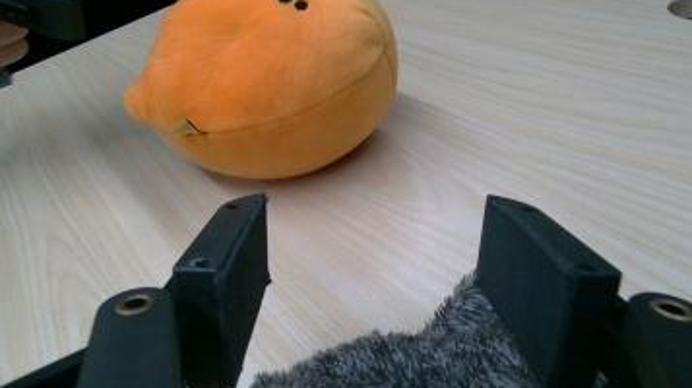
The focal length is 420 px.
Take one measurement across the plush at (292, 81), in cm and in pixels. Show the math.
True span ≈ 12.3 cm
Opposite edges: (165, 16), (377, 125)
Span in the image = sqrt((377 - 165)^2 + (125 - 16)^2) = 238 px
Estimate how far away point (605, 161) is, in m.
0.217
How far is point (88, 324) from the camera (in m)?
0.203
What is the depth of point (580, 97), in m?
0.260
